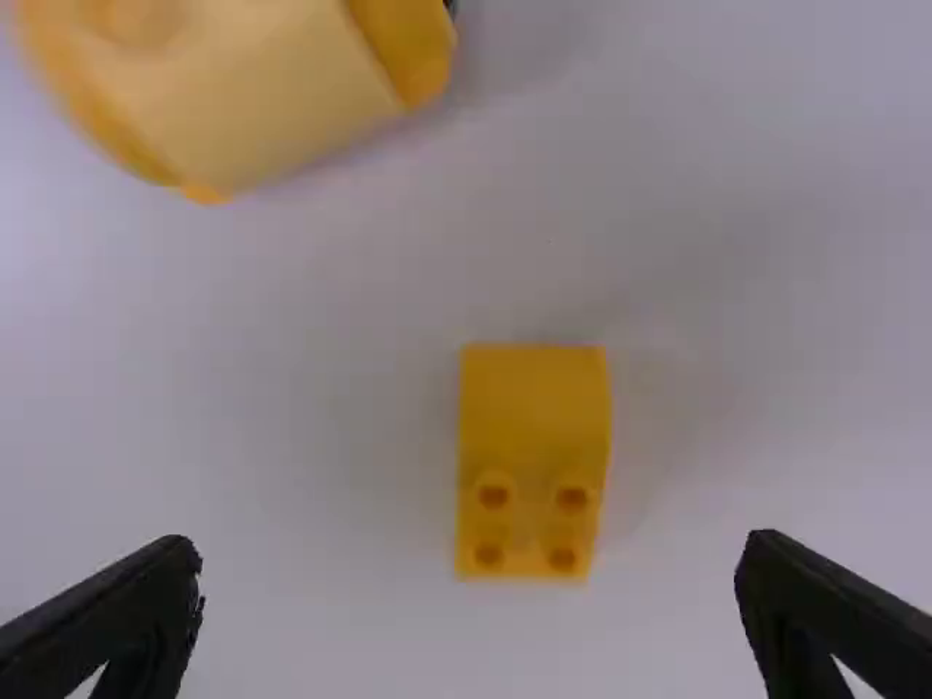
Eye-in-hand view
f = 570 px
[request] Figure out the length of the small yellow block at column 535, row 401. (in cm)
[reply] I'd put the small yellow block at column 535, row 401 at 5.2 cm.
